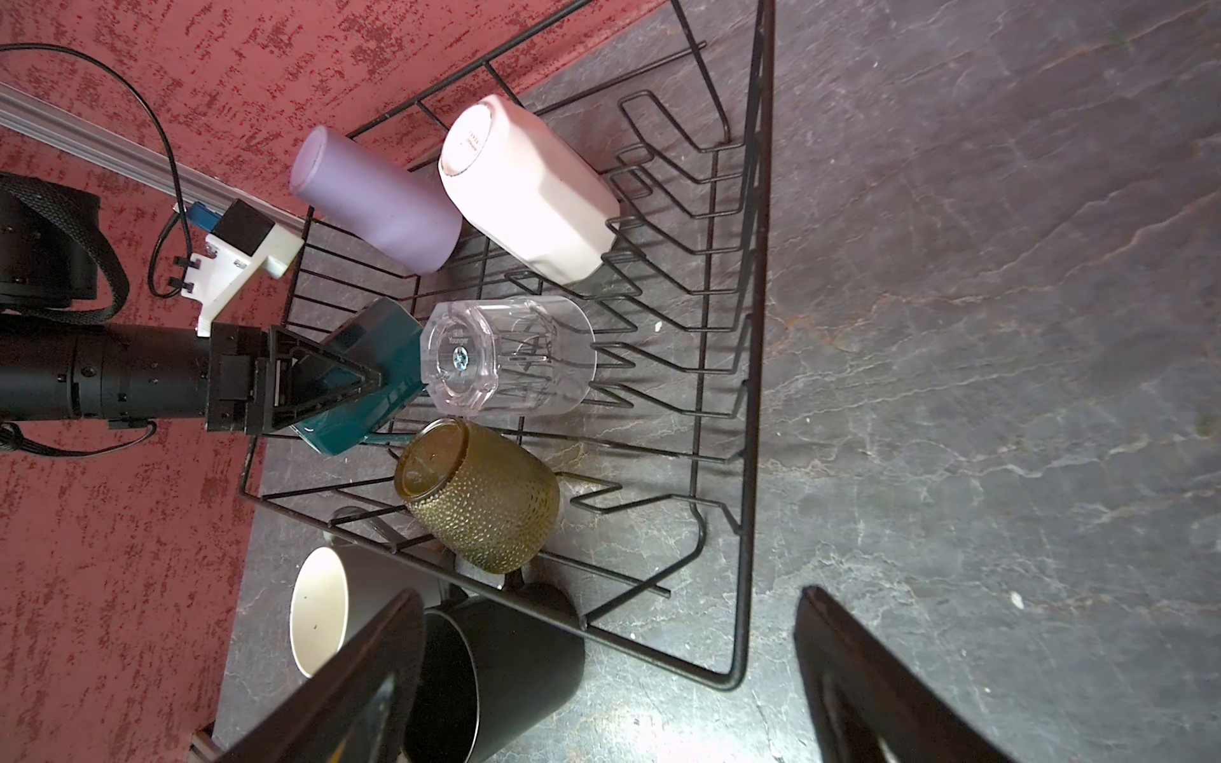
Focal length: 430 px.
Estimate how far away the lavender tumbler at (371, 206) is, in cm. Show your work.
True size ≈ 7.1 cm
Endpoints: (355, 233), (397, 165)
Size in the image = sqrt((397 - 355)^2 + (233 - 165)^2) = 80 px
Distance = focal length * true size / size in the image = 430 * 7.1 / 80 = 38.2 cm
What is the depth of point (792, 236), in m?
0.282
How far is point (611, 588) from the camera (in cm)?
30.4
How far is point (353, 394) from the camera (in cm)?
31.6
